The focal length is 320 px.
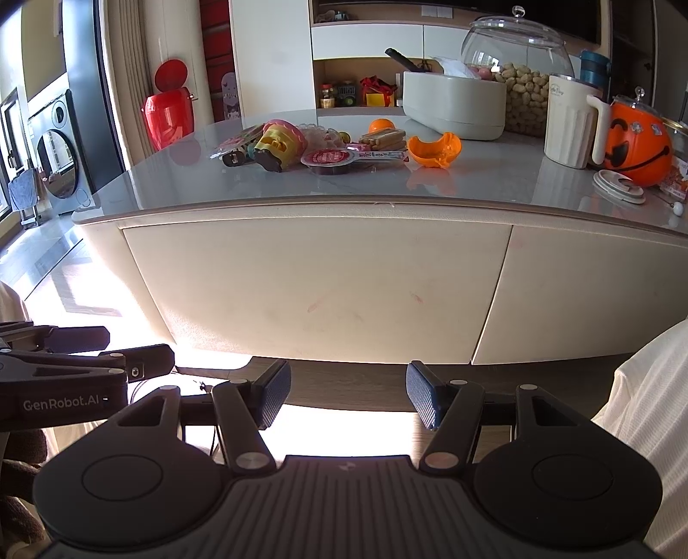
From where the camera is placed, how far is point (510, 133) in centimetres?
51.3

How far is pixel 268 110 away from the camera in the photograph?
4.945ft

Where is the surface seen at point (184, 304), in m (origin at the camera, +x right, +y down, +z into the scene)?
(-0.218, 0.017, 0.387)

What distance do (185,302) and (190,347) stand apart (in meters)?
0.104

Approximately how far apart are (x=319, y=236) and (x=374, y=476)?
0.875 feet

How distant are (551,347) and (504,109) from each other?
14.38 inches

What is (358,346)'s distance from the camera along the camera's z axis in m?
0.405

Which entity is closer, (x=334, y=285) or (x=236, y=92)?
(x=334, y=285)

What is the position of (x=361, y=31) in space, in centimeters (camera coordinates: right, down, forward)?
(6.0, -127.8, 119.8)

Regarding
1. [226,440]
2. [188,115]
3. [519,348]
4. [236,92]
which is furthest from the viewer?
[236,92]

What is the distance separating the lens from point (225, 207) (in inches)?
11.27

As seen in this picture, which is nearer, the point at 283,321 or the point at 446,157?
the point at 446,157

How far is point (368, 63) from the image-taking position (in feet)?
4.774

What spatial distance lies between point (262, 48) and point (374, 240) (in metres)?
1.614

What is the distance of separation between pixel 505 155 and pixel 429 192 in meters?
0.199

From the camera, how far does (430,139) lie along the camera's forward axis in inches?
16.91

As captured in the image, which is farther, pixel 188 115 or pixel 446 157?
pixel 188 115

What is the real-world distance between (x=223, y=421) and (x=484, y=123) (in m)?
0.500

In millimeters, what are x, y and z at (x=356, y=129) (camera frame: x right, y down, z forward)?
(12, -268, 485)

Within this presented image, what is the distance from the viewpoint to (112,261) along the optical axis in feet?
1.147

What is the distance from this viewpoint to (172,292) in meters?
0.374

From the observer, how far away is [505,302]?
338mm

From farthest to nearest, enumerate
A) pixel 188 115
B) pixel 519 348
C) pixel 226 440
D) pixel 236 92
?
1. pixel 236 92
2. pixel 188 115
3. pixel 519 348
4. pixel 226 440
